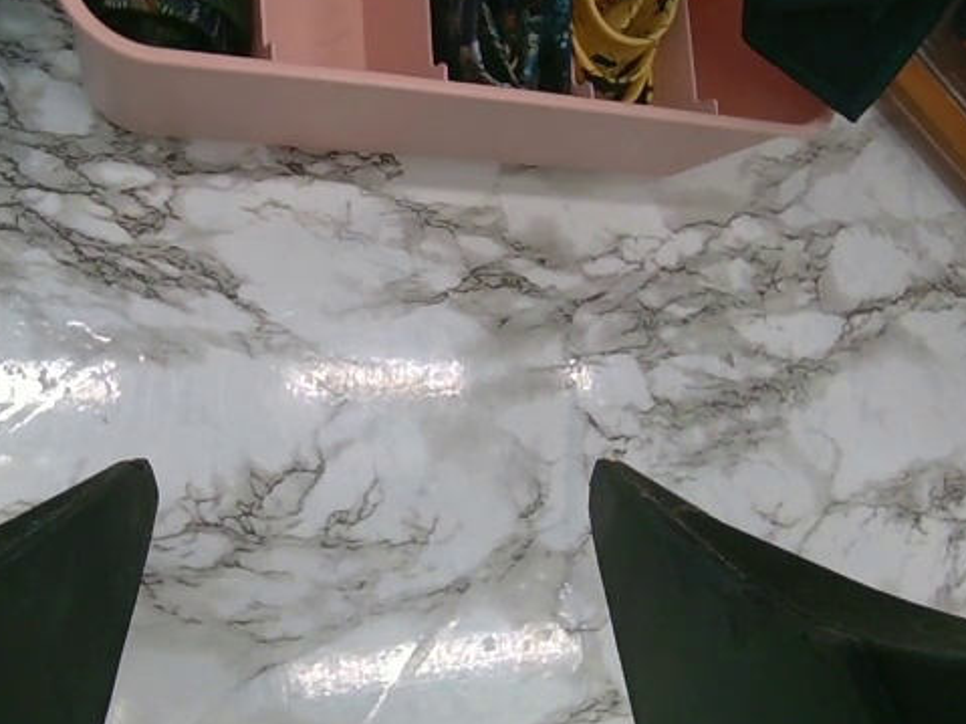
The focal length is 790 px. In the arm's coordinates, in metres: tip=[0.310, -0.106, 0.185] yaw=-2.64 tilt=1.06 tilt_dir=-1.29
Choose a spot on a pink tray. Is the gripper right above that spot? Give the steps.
Pink tray: pixel (343, 75)
Going straight down, the gripper lands at: (223, 487)
Error right in the picture ≈ 0.020 m
Error up in the picture ≈ 0.128 m
Picture right, in the arm's axes = (cos(yaw), sin(yaw)) = (cos(-2.64), sin(-2.64)) = (-0.877, -0.481)
Picture up, in the arm's axes = (-sin(yaw), cos(yaw)) = (0.481, -0.877)
Move = error right × picture right + error up × picture up = 0.020 × (-0.877, -0.481) + 0.128 × (0.481, -0.877) = (0.044, -0.122) m
Target = tip + move = (0.310, -0.106) + (0.044, -0.122) = (0.354, -0.228) m
Distance to move = √(0.044² + (-0.122)²) = 0.130 m
Lined up (within 0.02 m)? 0.130 ≥ 0.02, so no
